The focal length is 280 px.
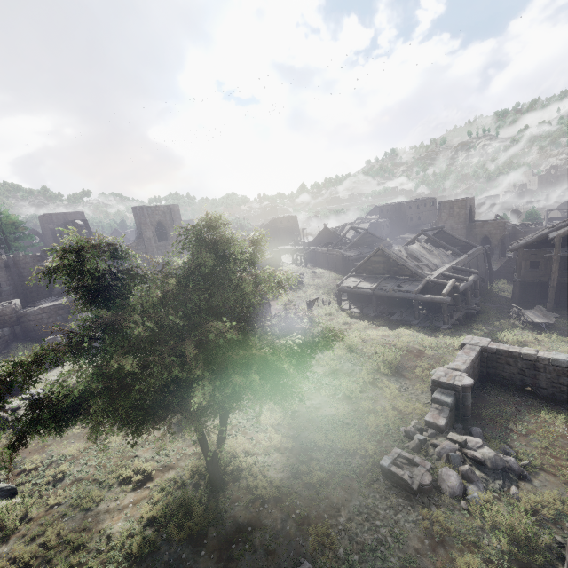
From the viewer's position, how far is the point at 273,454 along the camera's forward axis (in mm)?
12141

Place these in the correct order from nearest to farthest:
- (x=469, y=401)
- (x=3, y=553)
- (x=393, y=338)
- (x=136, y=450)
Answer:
1. (x=3, y=553)
2. (x=136, y=450)
3. (x=469, y=401)
4. (x=393, y=338)

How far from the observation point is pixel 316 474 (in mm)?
10680

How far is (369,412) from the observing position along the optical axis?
574 inches

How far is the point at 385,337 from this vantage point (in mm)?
22484

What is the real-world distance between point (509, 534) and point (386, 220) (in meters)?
61.8

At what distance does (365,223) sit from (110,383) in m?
66.5

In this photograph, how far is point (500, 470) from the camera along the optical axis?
1048 cm

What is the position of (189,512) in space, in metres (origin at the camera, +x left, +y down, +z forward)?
(3.21, 7.76, 9.65)

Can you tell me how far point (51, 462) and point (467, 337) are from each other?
22.5 m

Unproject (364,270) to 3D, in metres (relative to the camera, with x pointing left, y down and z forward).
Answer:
(-8.94, -1.53, 31.59)

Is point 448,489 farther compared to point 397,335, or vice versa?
point 397,335

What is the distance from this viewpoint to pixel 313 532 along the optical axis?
340 inches

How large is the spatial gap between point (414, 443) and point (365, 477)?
287 centimetres

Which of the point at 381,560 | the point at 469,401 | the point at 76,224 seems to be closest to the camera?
the point at 381,560

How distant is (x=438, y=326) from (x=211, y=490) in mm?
21336

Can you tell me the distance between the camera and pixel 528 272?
92.4 feet

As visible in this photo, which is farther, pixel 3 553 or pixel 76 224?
pixel 76 224

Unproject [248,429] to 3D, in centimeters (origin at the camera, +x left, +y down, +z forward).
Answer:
(168, 701, 1363)

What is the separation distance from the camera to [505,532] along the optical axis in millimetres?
8273

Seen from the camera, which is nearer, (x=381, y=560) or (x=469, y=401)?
(x=381, y=560)

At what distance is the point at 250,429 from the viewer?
13.7 metres

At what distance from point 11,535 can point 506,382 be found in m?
22.7
